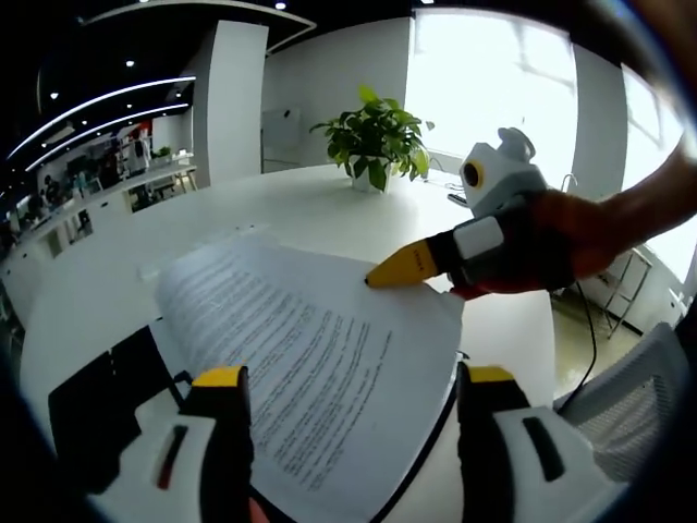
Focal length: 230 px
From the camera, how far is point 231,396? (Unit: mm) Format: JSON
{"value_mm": 68}
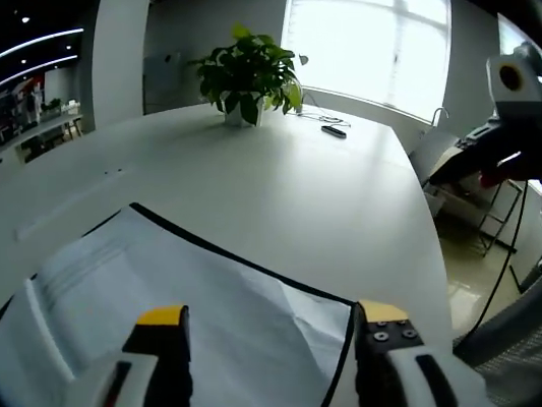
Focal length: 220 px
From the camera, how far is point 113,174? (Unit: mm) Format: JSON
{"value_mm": 341}
